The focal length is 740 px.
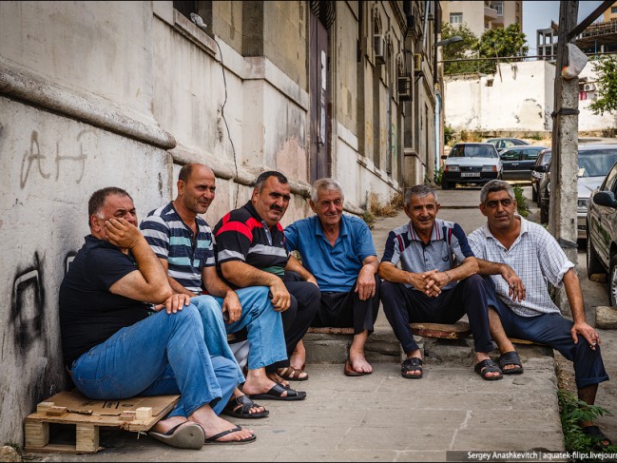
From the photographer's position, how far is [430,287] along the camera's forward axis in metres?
5.39

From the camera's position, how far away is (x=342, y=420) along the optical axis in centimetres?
421

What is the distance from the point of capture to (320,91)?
11967 millimetres

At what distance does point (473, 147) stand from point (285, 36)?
16.5 metres

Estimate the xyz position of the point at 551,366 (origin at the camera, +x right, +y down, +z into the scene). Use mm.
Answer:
(1757, 974, 5330)

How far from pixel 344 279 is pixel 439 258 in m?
0.74

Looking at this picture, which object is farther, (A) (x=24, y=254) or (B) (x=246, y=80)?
(B) (x=246, y=80)

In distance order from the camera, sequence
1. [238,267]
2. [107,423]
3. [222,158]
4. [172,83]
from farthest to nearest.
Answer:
[222,158] → [172,83] → [238,267] → [107,423]

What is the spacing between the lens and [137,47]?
207 inches

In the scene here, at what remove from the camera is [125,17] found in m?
5.12

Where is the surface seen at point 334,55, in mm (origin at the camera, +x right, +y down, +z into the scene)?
(437, -2994, 12635)

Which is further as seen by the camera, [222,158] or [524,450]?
[222,158]

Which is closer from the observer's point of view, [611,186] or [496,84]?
[611,186]

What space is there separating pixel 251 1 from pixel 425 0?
2267 cm

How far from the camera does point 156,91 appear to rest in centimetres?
605

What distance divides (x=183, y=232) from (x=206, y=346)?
37.7 inches

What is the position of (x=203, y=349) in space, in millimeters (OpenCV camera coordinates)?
(-535, 604, 3813)

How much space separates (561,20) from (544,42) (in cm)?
5868

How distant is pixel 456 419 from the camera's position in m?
4.18

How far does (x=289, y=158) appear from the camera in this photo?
955 centimetres

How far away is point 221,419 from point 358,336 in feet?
6.06

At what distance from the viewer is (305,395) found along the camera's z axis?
15.6ft

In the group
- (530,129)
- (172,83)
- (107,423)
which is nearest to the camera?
(107,423)
